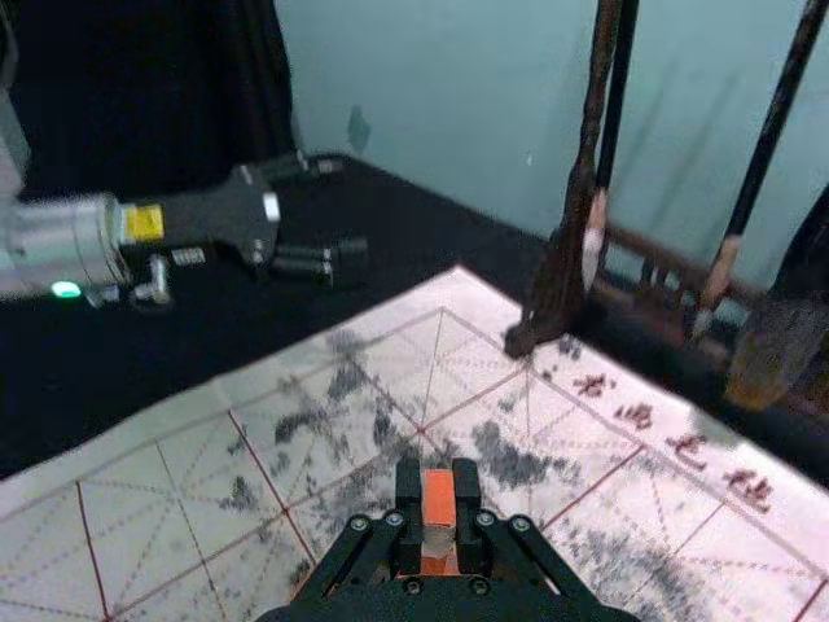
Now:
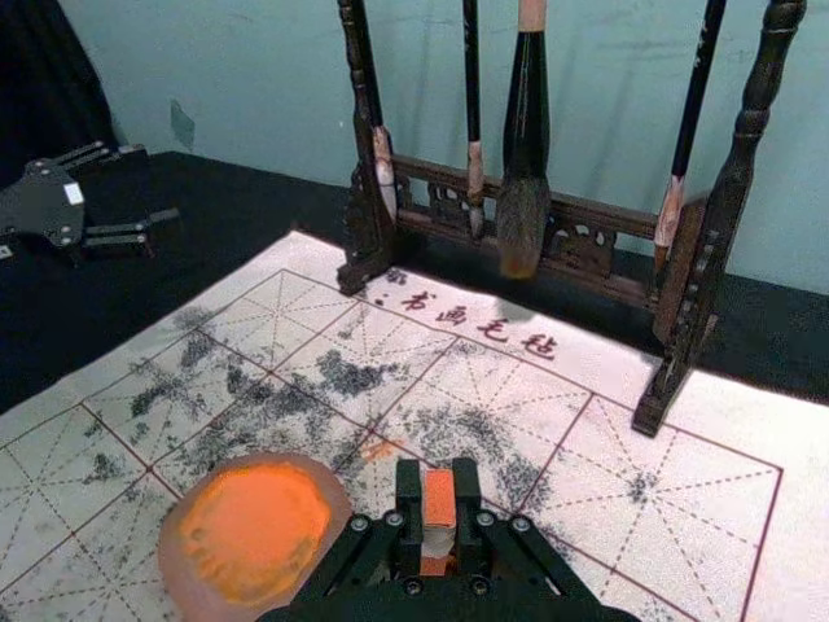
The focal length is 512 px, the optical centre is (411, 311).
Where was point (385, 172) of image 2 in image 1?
[595, 239]
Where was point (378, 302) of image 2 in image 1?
[547, 375]
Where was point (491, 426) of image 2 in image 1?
[681, 582]
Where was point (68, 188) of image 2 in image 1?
[267, 202]
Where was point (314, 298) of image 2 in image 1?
[474, 352]
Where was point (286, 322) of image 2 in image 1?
[443, 373]
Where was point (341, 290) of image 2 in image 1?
[505, 350]
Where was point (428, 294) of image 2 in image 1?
[605, 380]
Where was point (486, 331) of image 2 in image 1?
[677, 447]
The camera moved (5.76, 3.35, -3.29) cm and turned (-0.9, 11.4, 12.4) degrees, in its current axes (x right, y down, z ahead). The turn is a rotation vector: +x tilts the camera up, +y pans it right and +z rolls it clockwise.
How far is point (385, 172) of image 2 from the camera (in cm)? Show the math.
In image 1: (595, 239)
Lens distortion: small
With the camera's turn undone = (595, 239) rotated by (0.9, -11.4, -12.4) degrees = (468, 209)
Parallax in x = 468 - 385 = 83 px
Pixels from centre = 468 - 411 = 57 px
Depth = (focal length * move right - pixels from centre * move ahead) / parallax = (512 * 5.76 - 57 * (-3.29)) / 83 = (2949.12 - (-187.53)) / 83 = 3136.65 / 83 = 37.8 cm
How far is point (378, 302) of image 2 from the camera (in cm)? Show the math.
In image 1: (547, 375)
Lens distortion: small
With the camera's turn undone = (547, 375) rotated by (0.9, -11.4, -12.4) degrees = (452, 346)
Parallax in x = 452 - 378 = 74 px
Pixels from centre = 452 - 411 = 41 px
Depth = (focal length * move right - pixels from centre * move ahead) / parallax = (512 * 5.76 - 41 * (-3.29)) / 74 = (2949.12 - (-134.89)) / 74 = 3084.01 / 74 = 41.7 cm
